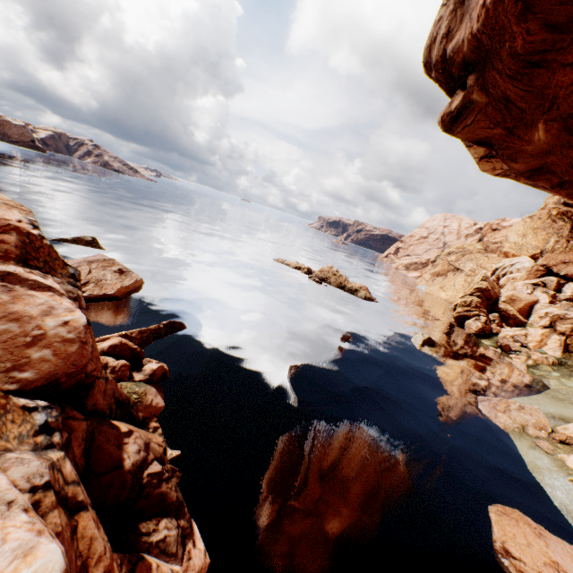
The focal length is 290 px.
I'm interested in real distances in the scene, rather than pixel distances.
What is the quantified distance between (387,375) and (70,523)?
1902 cm

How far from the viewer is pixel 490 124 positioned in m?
18.5

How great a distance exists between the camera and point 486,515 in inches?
432

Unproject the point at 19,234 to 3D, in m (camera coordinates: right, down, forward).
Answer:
(-5.91, -1.16, 6.33)

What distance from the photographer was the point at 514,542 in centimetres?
972

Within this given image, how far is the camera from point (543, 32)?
43.2 feet

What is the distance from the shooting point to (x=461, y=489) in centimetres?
1184

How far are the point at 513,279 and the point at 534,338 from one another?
49.1ft

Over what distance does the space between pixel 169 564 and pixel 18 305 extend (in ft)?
20.9

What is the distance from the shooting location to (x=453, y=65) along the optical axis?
1933 centimetres

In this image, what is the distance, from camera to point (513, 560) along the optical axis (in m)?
9.27

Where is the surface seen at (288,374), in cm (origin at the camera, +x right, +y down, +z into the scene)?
(13, 493, 1602)

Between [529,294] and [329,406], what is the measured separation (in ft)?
144

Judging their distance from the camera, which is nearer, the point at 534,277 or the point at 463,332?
the point at 463,332

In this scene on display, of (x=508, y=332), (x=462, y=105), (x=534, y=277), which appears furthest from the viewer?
(x=534, y=277)

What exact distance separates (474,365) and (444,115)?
73.2 feet

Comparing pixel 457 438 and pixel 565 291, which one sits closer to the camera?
pixel 457 438

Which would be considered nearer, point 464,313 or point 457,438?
point 457,438

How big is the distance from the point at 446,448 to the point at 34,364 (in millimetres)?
16688

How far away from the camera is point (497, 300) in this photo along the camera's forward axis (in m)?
42.4

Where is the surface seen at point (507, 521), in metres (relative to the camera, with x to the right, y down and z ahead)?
(8.20, 8.73, 10.64)

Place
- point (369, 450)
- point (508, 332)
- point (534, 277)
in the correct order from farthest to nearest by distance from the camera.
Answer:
1. point (534, 277)
2. point (508, 332)
3. point (369, 450)

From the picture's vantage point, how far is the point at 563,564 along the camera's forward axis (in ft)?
31.0
